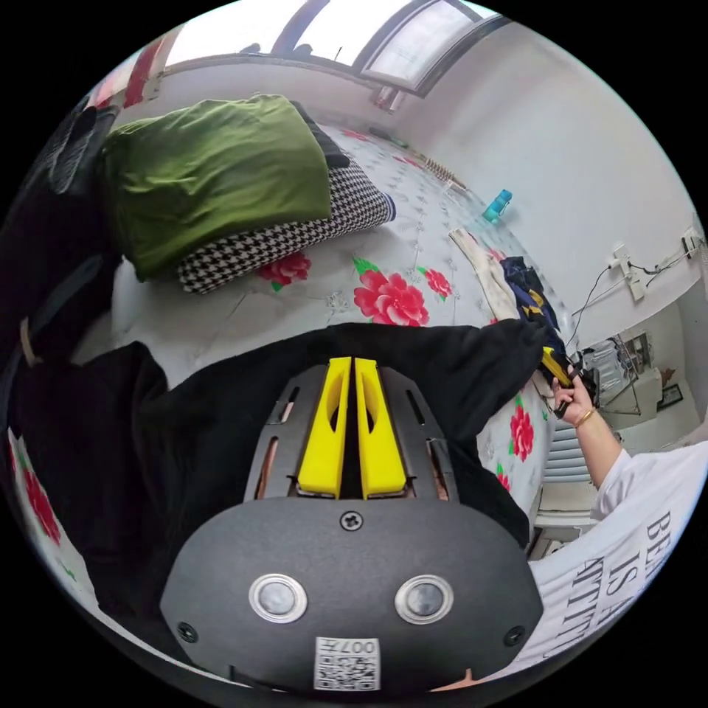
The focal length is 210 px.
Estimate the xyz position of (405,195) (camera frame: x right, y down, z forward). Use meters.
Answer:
(0.167, -0.550, 0.556)

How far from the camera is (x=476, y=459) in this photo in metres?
0.257

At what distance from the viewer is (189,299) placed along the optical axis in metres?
0.203

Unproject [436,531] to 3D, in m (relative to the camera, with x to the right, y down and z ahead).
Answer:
(0.022, 0.046, 0.042)

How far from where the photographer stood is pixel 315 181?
7.75 inches

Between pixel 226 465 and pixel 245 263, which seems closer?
pixel 226 465

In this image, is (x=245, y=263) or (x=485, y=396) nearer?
(x=245, y=263)

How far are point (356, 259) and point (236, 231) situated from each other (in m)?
0.219

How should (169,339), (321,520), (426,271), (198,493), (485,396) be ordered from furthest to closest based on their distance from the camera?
(426,271) → (485,396) → (169,339) → (198,493) → (321,520)

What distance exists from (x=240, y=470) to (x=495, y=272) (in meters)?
0.776

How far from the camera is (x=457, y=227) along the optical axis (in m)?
0.630

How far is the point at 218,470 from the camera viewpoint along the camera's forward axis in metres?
0.143

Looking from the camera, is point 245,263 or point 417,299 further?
point 417,299

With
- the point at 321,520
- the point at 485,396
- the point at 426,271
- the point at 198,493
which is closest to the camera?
the point at 321,520

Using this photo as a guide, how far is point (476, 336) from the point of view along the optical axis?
318 mm

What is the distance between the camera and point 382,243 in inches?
15.26

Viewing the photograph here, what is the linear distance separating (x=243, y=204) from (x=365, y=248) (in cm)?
24.7

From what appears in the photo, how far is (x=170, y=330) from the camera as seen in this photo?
18.4 centimetres

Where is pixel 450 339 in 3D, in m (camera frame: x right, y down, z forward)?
(0.145, -0.032, 0.301)

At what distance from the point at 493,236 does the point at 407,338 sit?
1060mm

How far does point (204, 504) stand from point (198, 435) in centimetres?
6.6

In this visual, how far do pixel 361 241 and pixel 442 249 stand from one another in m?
0.274

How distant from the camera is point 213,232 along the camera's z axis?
142 mm
